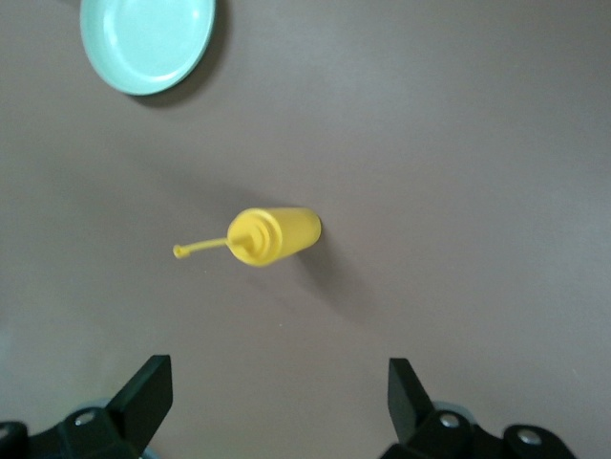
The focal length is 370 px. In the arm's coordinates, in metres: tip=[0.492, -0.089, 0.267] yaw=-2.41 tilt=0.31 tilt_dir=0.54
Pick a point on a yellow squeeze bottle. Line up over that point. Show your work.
Yellow squeeze bottle: at (263, 236)
Spot straight below the gripper: (367, 269)
Offset right in the picture: about -0.061 m
Offset up in the picture: about 0.048 m
Picture right, in the arm's axes = (cos(yaw), sin(yaw)) = (cos(-2.41), sin(-2.41)) = (-0.744, -0.668)
Picture up, in the arm's axes = (-sin(yaw), cos(yaw)) = (0.668, -0.744)
Move = offset right * picture right + offset up * picture up = -0.061 * (-0.744, -0.668) + 0.048 * (0.668, -0.744) = (0.077, 0.005) m
Target = tip + move = (0.492, -0.089) + (0.077, 0.005) = (0.569, -0.084) m
Length of the move = sqrt(0.077^2 + 0.005^2) = 0.077 m
Lined up already (within 0.02 m)? 0.077 >= 0.02, so no
